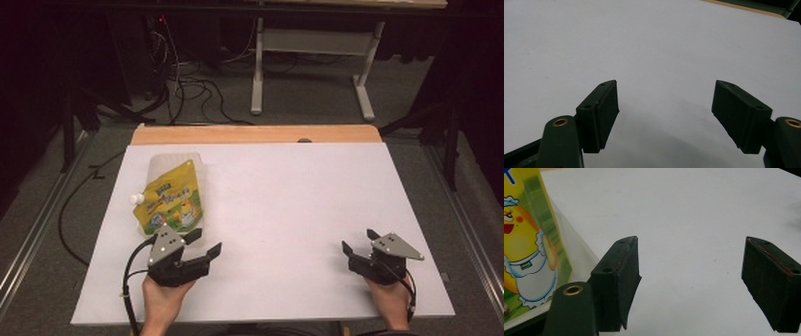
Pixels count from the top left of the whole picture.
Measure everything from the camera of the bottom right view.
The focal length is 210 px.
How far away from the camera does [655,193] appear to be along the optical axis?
0.360 metres

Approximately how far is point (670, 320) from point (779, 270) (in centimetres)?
14.1

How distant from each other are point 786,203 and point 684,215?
0.711ft

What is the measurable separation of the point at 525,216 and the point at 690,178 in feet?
1.098

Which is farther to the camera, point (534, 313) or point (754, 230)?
point (754, 230)

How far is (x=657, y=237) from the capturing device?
0.277 m

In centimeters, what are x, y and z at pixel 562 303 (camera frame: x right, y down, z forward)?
(-2.6, 1.5, 6.5)

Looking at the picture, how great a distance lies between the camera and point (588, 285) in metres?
0.073

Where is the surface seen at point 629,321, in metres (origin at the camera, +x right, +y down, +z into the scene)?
(-0.021, 0.062, 0.194)

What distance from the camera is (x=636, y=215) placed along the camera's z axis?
12.21 inches

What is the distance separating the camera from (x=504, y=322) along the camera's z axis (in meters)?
0.140

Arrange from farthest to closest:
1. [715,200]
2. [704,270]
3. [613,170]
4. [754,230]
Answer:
[613,170] → [715,200] → [754,230] → [704,270]

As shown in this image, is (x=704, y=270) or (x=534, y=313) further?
(x=704, y=270)

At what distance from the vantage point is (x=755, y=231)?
300 mm

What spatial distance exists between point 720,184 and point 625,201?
0.201 m

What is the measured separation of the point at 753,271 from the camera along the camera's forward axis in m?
0.089

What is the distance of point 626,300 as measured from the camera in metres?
0.084
